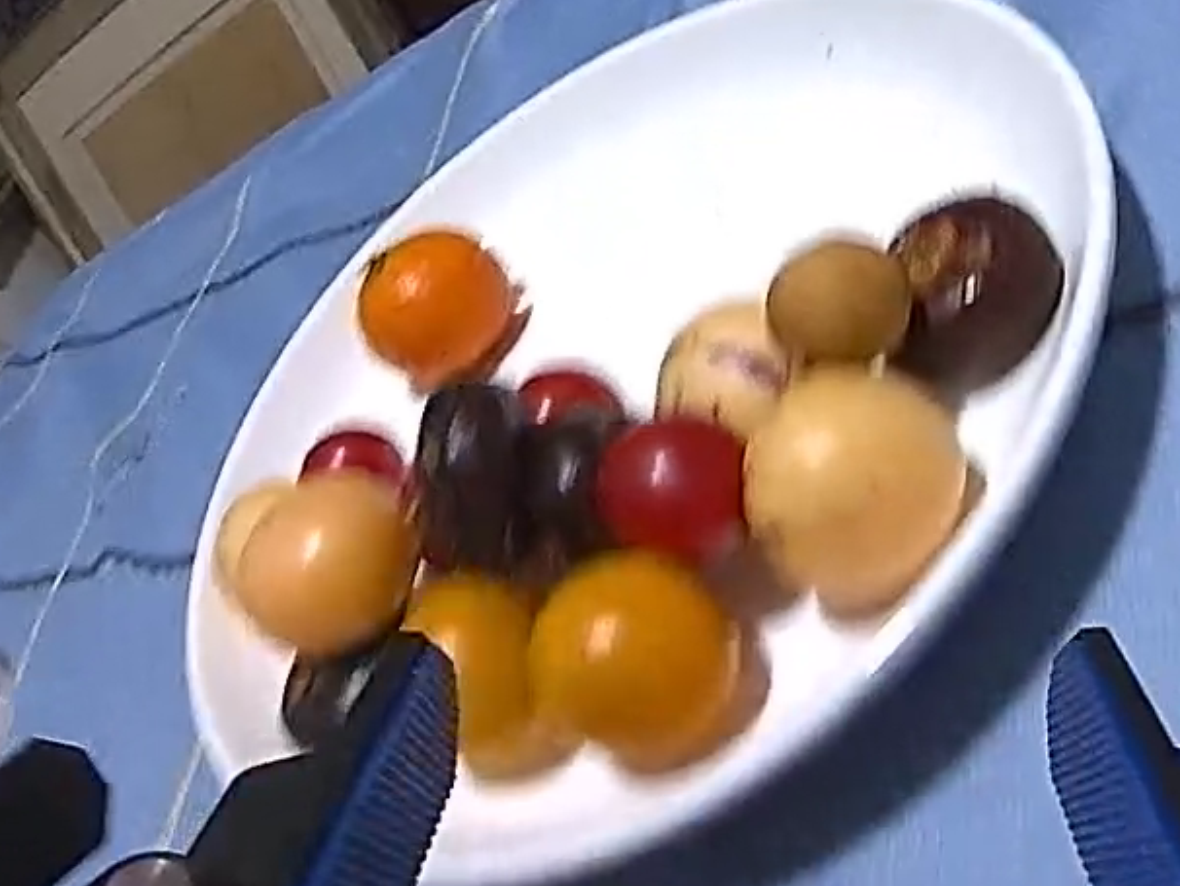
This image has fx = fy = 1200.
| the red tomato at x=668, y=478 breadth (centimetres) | 2.7 |
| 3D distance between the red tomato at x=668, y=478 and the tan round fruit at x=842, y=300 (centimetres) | 4.4 |
